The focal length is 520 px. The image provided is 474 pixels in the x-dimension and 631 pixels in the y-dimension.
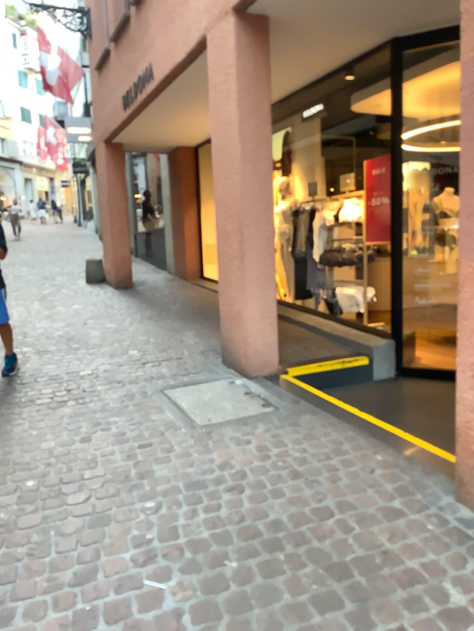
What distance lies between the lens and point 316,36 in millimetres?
4070

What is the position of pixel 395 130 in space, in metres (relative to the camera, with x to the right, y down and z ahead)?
(1.34, -1.50, 4.35)

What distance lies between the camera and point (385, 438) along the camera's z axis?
2.80 m

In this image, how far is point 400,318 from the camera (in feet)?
14.6

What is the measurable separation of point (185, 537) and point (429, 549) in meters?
0.92

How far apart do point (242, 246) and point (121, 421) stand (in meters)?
1.52

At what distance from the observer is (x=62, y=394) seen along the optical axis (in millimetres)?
3652

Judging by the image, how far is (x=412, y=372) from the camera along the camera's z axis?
15.0ft

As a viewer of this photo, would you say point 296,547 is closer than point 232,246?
Yes

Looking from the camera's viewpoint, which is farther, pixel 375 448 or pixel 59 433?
pixel 59 433

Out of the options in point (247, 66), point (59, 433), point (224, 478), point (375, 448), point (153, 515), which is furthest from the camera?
point (247, 66)

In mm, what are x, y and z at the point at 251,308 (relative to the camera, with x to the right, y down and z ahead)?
(119, -3, 3889)

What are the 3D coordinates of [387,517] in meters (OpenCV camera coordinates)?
(0.61, 0.84, 2.09)

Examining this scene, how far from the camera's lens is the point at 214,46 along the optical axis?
13.0ft

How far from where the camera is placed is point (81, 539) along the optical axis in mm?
2023

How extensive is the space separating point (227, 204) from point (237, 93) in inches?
31.0

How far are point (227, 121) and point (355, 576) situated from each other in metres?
3.16

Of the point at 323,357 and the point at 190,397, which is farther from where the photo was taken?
the point at 323,357

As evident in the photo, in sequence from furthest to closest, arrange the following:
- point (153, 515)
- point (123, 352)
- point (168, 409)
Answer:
point (123, 352), point (168, 409), point (153, 515)

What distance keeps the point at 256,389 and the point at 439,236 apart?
2.01 meters

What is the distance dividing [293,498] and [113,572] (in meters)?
0.81

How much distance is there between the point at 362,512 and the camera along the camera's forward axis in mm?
2125

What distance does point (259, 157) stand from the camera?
3768mm
